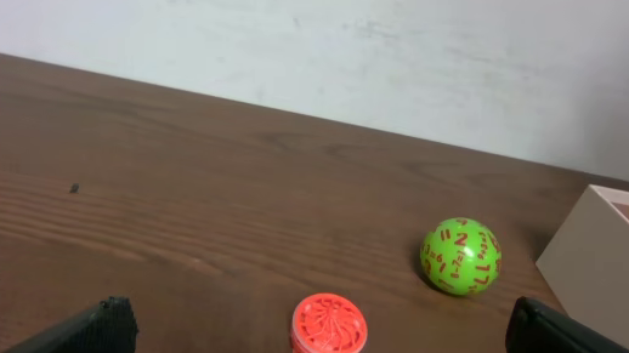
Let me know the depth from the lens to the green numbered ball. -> Approximately 31.6 centimetres
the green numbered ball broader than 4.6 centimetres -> Yes
